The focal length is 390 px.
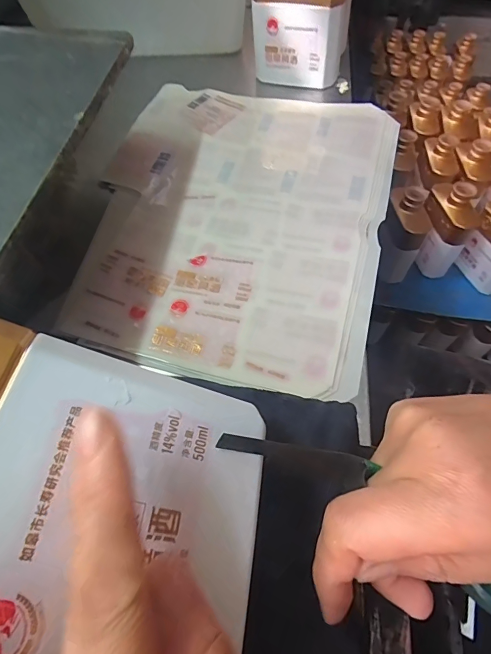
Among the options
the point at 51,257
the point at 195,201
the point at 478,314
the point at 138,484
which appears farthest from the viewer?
the point at 478,314

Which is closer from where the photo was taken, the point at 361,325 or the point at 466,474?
the point at 466,474

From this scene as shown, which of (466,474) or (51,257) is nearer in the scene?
(466,474)

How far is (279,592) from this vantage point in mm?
169

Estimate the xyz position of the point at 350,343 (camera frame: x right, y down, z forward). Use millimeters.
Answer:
(87, 14, 324)

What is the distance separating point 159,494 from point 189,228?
1.049 ft

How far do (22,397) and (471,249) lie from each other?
0.812m

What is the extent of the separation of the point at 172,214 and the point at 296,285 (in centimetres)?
15.7

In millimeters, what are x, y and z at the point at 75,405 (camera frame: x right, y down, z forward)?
(-54, 25, 125)

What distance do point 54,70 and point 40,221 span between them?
13.2cm

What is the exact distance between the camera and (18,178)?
269 mm

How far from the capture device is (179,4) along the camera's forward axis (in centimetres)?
53.9

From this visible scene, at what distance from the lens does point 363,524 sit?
0.130m

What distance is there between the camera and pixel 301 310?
0.347m

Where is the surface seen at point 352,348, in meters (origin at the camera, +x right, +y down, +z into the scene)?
(0.088, 0.018, 0.322)

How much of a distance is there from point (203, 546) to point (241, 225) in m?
0.329

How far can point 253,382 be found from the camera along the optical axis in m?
0.315

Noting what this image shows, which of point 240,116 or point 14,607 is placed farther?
point 240,116

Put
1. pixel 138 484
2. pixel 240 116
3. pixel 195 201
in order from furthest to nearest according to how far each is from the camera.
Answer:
1. pixel 240 116
2. pixel 195 201
3. pixel 138 484

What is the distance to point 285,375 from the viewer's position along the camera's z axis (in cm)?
31.8

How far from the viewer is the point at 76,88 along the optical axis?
326mm

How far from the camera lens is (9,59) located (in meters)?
0.353

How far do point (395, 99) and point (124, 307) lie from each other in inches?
30.64
